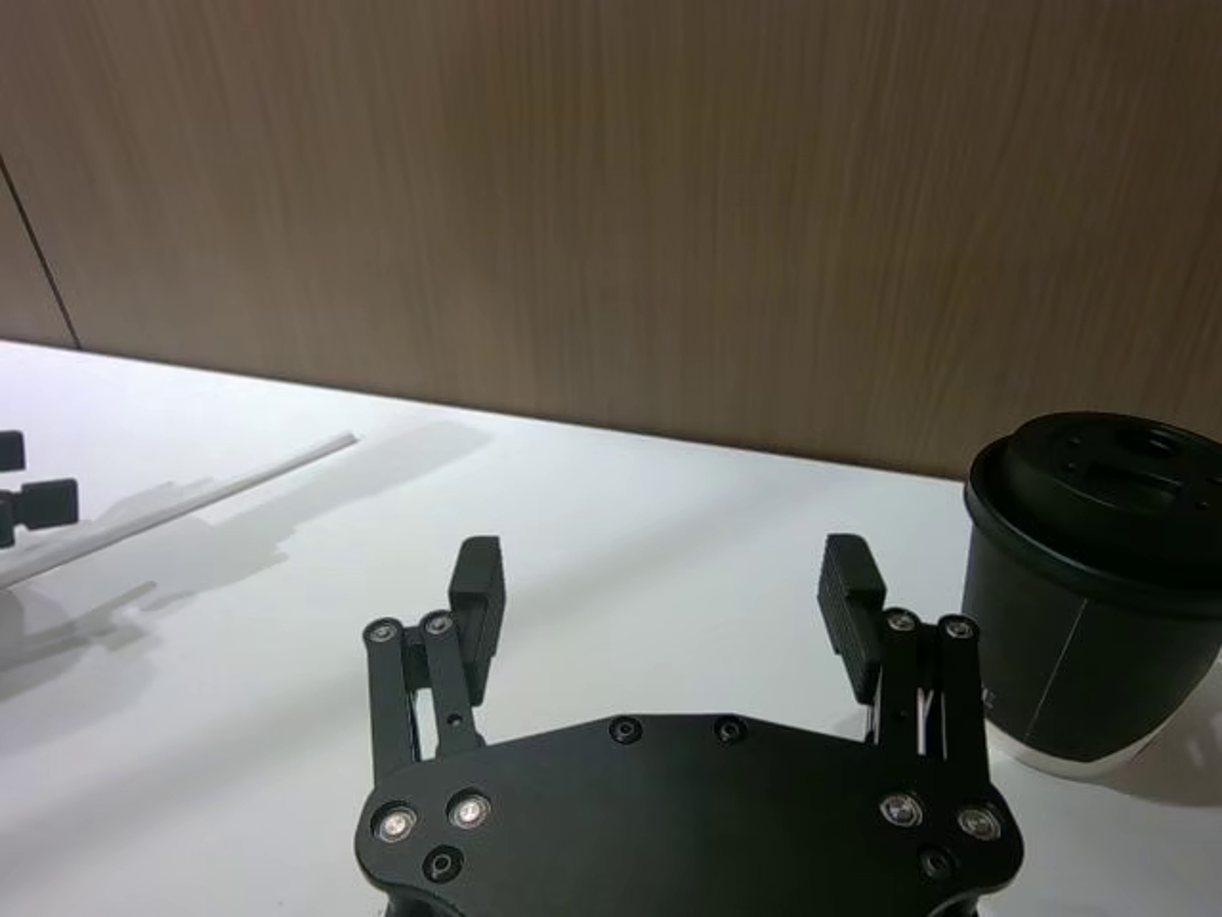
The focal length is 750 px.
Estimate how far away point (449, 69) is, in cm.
39.0
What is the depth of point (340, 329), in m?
0.50
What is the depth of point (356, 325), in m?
0.49
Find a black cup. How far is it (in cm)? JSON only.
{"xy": [1093, 593], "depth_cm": 20.3}
